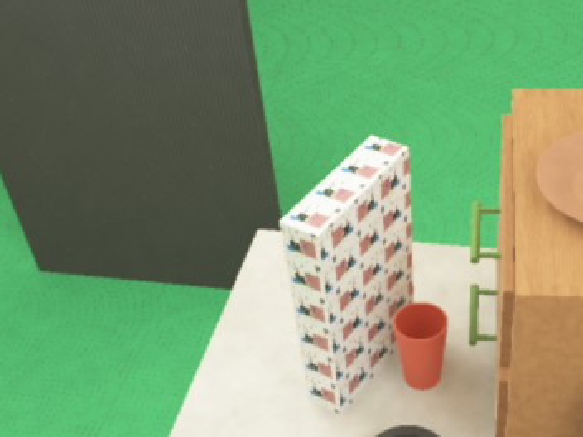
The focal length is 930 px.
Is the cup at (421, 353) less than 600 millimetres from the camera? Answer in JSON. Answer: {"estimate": false}
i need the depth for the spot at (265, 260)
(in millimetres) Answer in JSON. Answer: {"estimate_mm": 1444}
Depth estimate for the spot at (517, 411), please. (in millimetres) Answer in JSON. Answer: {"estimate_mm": 1019}
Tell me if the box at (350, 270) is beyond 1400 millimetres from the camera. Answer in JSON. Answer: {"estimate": false}
